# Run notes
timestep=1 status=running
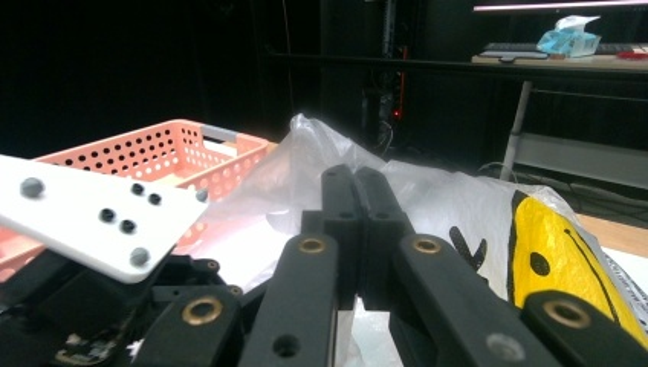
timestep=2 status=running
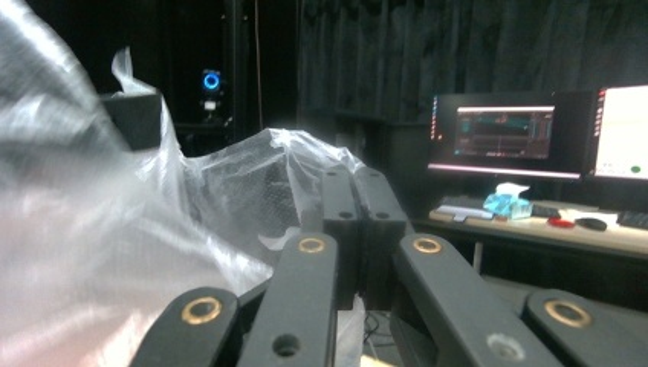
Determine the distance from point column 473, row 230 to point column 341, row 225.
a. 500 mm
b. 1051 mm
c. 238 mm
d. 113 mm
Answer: b
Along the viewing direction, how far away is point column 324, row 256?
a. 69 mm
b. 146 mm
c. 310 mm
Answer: a
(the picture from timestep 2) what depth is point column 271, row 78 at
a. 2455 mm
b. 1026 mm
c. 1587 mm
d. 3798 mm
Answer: c
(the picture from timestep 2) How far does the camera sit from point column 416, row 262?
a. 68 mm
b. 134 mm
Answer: a
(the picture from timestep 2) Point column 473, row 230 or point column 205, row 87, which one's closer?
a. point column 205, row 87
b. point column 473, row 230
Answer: b
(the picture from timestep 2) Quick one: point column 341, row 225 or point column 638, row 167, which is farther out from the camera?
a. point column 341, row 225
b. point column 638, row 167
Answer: b
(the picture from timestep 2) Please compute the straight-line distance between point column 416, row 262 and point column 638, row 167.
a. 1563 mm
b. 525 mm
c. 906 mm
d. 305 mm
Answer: a
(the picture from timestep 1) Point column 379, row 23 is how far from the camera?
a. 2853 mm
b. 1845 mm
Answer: b
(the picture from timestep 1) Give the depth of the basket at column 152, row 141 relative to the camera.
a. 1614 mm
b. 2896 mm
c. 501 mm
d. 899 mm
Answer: c
